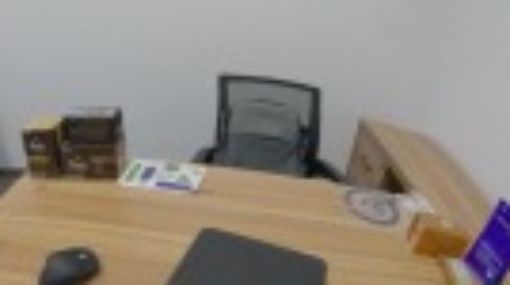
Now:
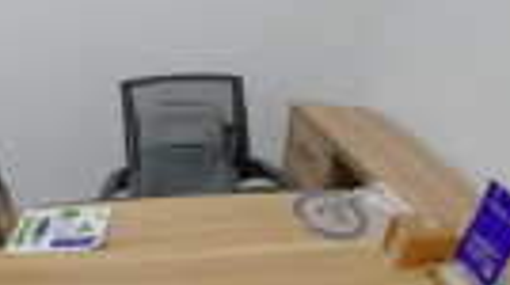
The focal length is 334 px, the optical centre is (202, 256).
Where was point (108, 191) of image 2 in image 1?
[196, 162]
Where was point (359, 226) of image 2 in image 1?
[392, 218]
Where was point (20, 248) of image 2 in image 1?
[130, 183]
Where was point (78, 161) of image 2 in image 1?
[164, 137]
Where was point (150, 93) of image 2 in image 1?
[243, 89]
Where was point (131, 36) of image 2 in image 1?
[228, 36]
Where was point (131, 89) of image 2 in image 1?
[227, 83]
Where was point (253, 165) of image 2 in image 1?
[319, 165]
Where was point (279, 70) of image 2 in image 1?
[355, 88]
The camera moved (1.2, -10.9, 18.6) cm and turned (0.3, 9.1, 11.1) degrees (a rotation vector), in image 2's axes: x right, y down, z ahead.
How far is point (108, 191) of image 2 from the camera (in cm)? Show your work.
Same point in image 1: (196, 162)
Lens distortion: small
Corrected for the turn = (196, 162) rotated by (-0.3, -9.1, -11.1) degrees = (124, 170)
Shift in y = 170 - 191 = -21 px
Pixels from centre = 170 - 256 = -86 px
Depth = (focal length × move down - pixels from centre × move ahead) / shift = (334 × (-10.9) - (-86) × 18.6) / (-21) = (-3640.6 - (-1599.6)) / (-21) = -2041 / (-21) = 97.2 cm
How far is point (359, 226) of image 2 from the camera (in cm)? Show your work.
Same point in image 1: (392, 218)
Lens distortion: too large to triangulate
Depth by eye ≈ 62.5 cm
